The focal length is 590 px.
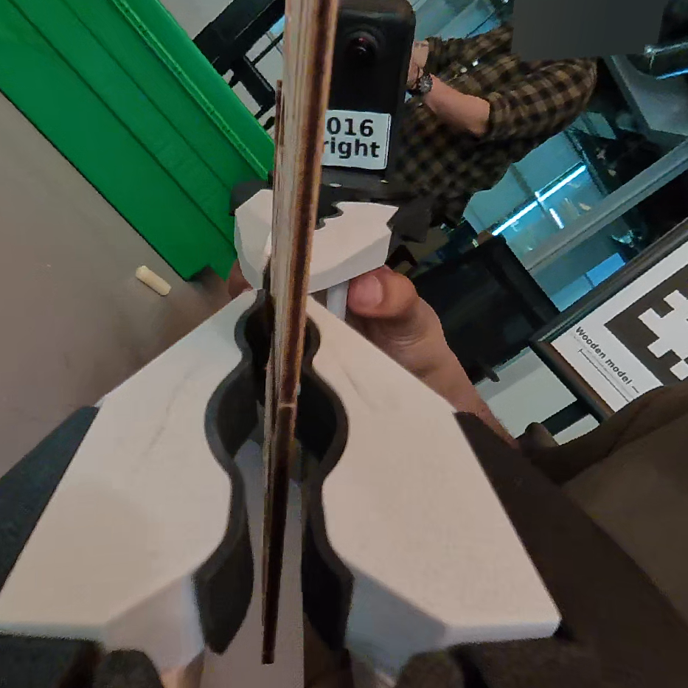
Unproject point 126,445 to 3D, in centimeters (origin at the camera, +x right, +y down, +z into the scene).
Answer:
(-3.3, 1.5, 8.5)

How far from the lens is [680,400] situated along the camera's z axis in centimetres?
39.6

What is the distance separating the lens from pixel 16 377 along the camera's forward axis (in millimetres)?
239

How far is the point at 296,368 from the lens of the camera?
9.8cm

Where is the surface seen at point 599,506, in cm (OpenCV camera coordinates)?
(13.2, 8.6, 32.7)

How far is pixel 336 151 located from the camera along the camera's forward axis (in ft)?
1.034

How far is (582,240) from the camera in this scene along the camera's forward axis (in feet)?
12.923

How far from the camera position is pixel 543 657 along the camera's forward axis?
6.4cm

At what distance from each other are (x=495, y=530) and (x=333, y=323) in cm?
5.4

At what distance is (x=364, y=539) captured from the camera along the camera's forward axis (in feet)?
0.243

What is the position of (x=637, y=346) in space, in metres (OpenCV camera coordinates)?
(0.381, 0.004, 0.827)

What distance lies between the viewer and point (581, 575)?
0.238 ft

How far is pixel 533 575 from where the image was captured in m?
0.072
